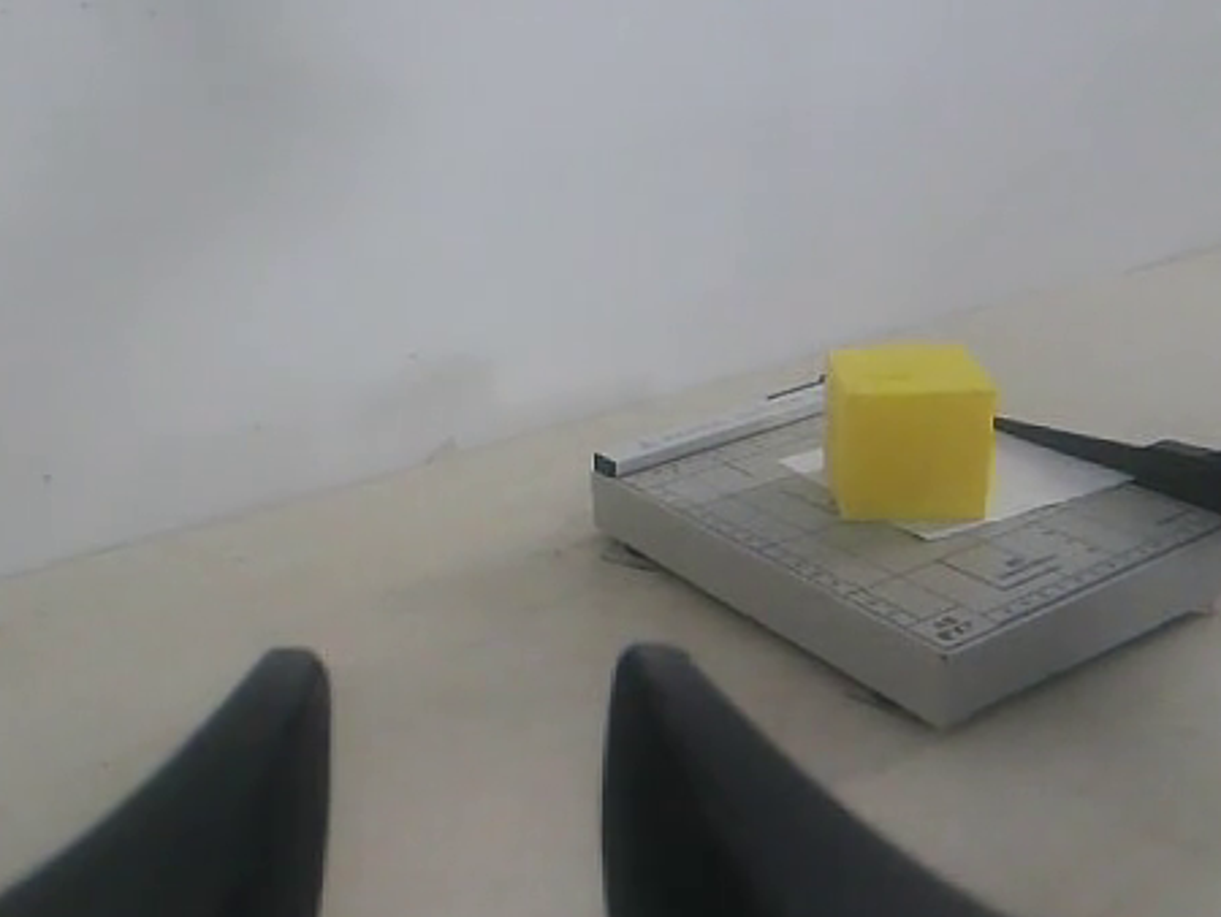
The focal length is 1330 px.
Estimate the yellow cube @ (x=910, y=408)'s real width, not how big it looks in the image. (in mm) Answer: 67 mm
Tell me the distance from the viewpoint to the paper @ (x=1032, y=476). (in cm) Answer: 61.8 cm
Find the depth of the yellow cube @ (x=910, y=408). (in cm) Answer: 56.8 cm
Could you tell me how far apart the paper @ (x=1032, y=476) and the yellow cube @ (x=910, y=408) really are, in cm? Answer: 9.3 cm
